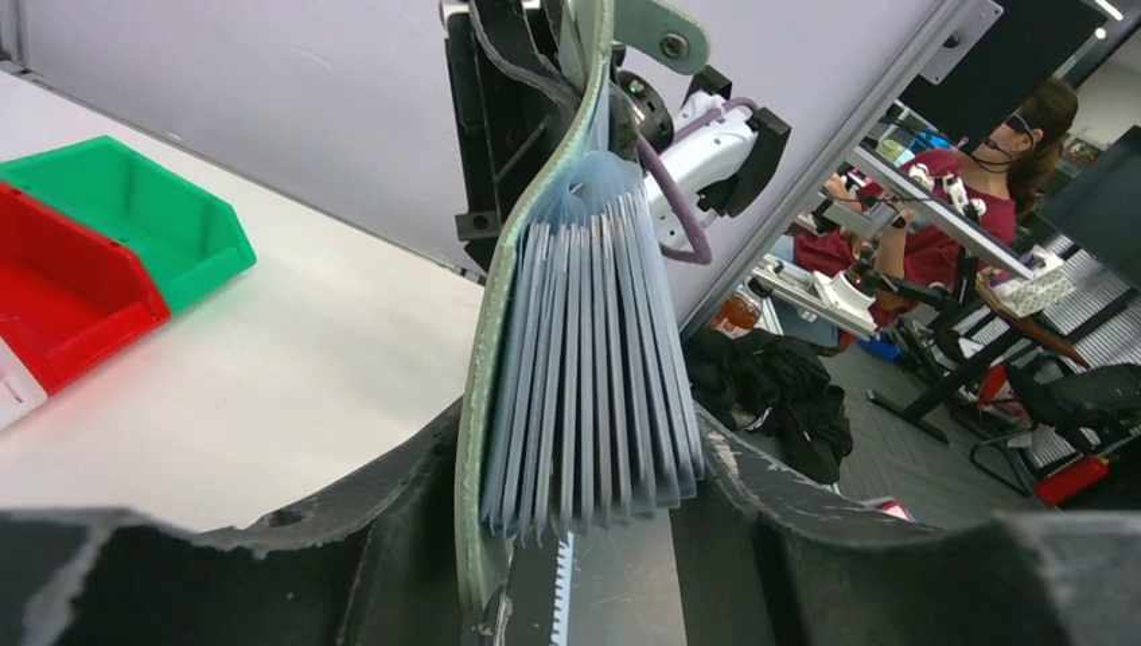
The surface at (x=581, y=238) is 453 mm above the work surface.
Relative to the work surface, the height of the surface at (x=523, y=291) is 445 mm.
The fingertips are 405 mm off the work surface.
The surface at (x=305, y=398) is 0 mm above the work surface.
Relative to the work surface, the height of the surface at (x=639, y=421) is 443 mm.
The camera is 501 mm above the work surface.
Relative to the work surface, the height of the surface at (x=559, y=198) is 455 mm.
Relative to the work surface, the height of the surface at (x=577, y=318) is 447 mm.
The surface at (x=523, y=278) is 446 mm above the work surface.
